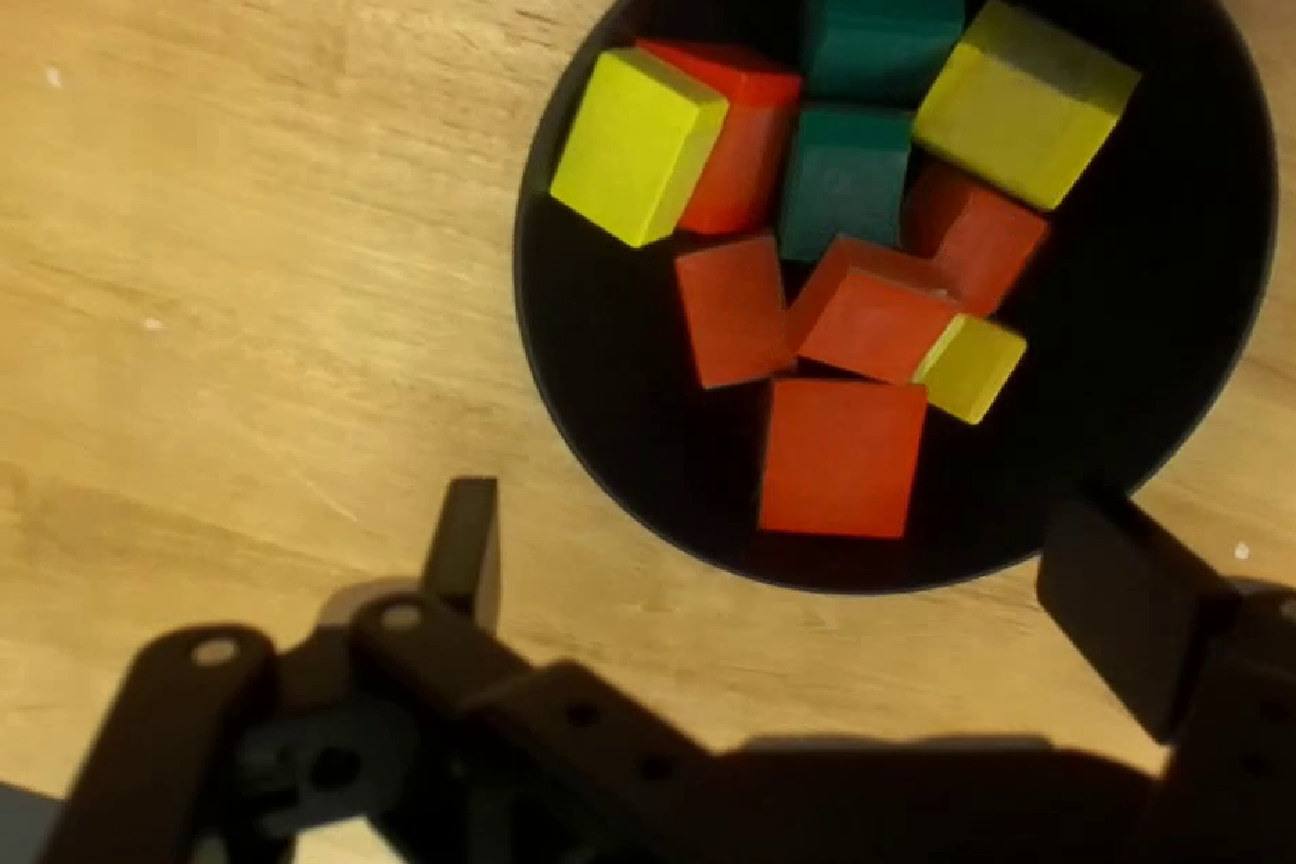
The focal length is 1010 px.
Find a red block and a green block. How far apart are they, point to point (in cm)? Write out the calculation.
Red block: at (845, 423), depth ≈ 27.0 cm
Green block: at (850, 143), depth ≈ 24.5 cm
Offset in the image plane ≈ 6.8 cm
Depth offset = 27.0 - 24.5 = 2.5 cm
Straight-line distance = √(offset in the image plane² + depth offset²) = √(6.8² + 2.5²) = 7.2 cm
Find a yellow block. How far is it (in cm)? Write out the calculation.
Pixel: (1029, 94)
Edge pixels: (945, 62), (1100, 147)
Apparent span = √((1100 - 945)² + (147 - 62)²) = 177 px
Real span ≈ 4.1 cm
Depth = focal length × real span / apparent span = 1010 × 4.1 / 177 = 23.4 cm
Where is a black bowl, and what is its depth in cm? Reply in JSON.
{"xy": [1133, 302], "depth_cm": 26.2}
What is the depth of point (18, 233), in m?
0.318
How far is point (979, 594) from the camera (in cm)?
33.8
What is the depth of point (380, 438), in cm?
33.5
